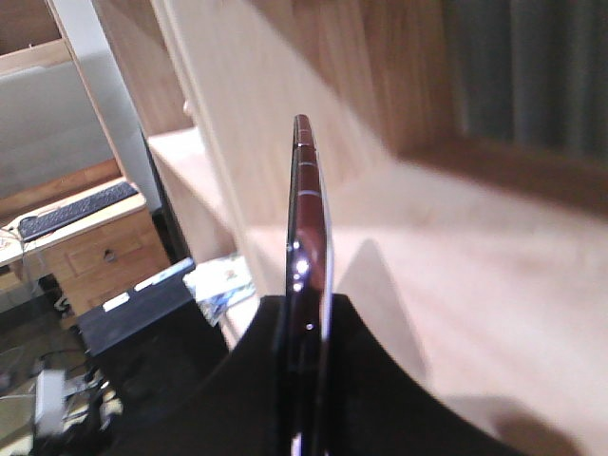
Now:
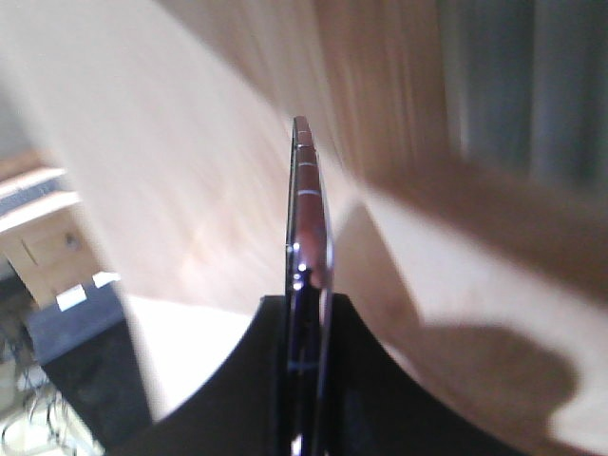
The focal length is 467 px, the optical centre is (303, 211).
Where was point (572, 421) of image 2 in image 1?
[532, 247]
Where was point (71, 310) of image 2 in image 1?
[115, 309]
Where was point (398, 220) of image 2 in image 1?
[423, 175]
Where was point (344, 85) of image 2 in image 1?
[383, 85]
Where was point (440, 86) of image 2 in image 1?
[448, 89]
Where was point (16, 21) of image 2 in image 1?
[196, 41]
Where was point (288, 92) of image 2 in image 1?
[347, 89]
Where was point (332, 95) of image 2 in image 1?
[375, 92]
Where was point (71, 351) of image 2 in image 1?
[121, 344]
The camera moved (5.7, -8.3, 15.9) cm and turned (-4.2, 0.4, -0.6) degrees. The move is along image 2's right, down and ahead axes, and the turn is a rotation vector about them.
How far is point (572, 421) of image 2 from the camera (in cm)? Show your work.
Same point in image 1: (532, 247)
Lens distortion: small
Corrected for the turn = (532, 247) rotated by (4.2, -0.4, 0.6) degrees = (527, 215)
Shift in y = 215 - 421 = -206 px
Pixels from centre = 215 - 211 = 4 px
Depth = (focal length * move down - pixels from centre * move ahead) / shift = (467 * (-8.3) - 4 * 15.9) / (-206) = (-3876.1 - 63.6) / (-206) = -3939.7 / (-206) = 19.1 cm
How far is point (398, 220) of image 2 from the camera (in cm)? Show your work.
Same point in image 1: (423, 175)
Lens distortion: small
Corrected for the turn = (423, 175) rotated by (4.2, -0.4, 0.6) degrees = (421, 142)
Shift in y = 142 - 220 = -78 px
Pixels from centre = 142 - 211 = -69 px
Depth = (focal length * move down - pixels from centre * move ahead) / shift = (467 * (-8.3) - (-69) * 15.9) / (-78) = (-3876.1 - (-1097.1)) / (-78) = -2779 / (-78) = 35.6 cm
